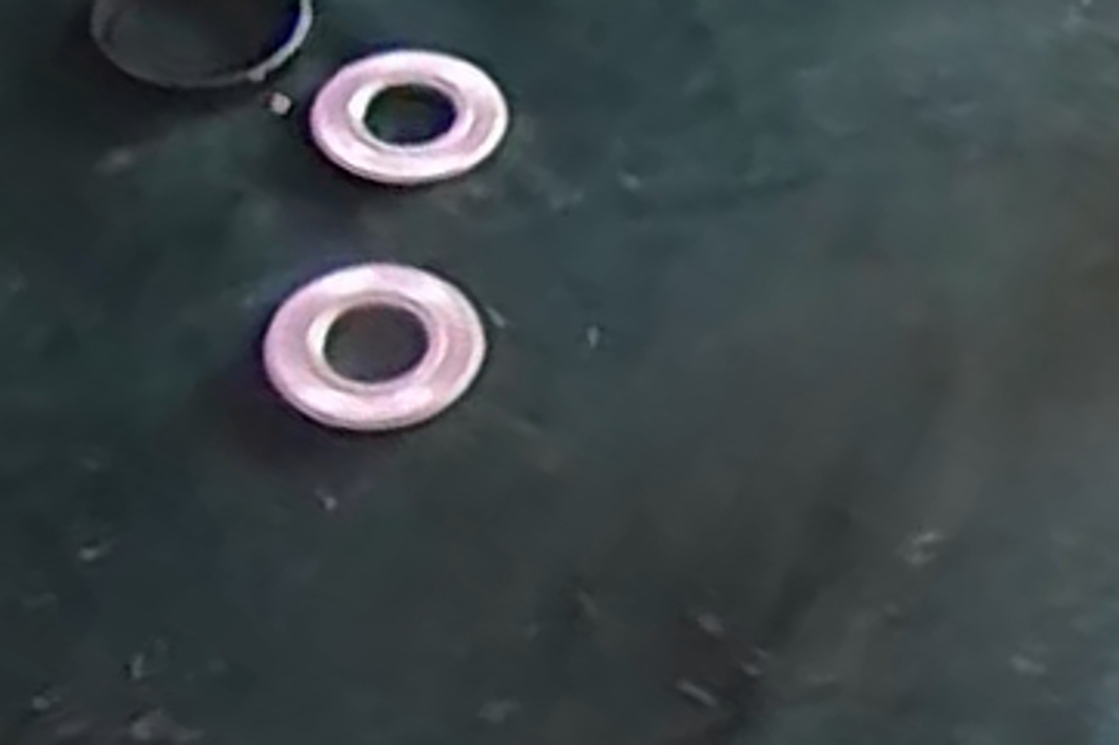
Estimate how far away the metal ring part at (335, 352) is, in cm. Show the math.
Endpoints: (259, 349), (487, 349)
Physical size: about 6.5 cm
Apparent size = 487 - 259 = 228 px
Focal length: about 1950 px
Distance from the camera = focal length * physical size / apparent size = 1950 * 6.5 / 228 = 55.6 cm
